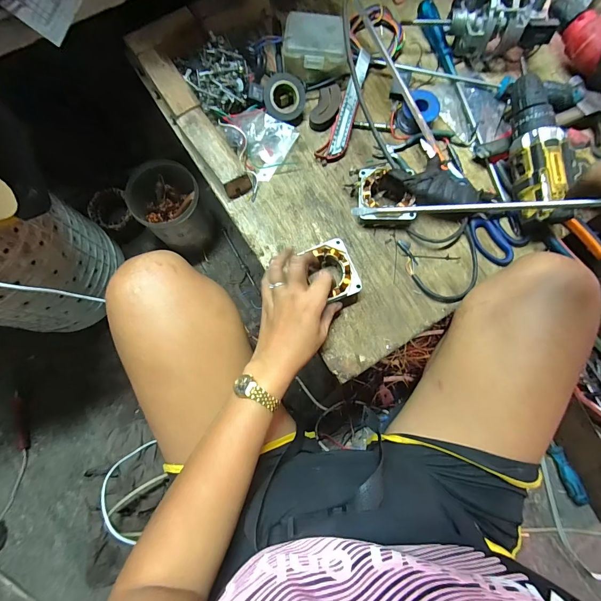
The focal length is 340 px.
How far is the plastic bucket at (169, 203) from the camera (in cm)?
74.0
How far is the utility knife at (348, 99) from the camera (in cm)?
50.4
